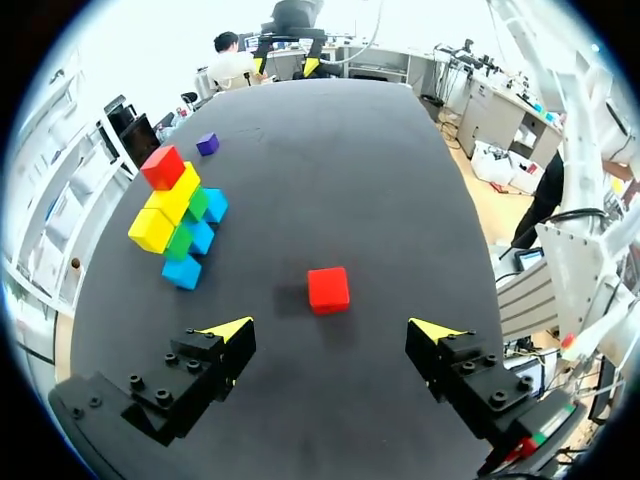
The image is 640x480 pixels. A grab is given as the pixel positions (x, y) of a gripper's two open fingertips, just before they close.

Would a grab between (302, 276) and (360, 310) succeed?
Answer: Yes

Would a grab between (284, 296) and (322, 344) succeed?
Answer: No

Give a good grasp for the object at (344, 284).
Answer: [[299, 298], [358, 290]]

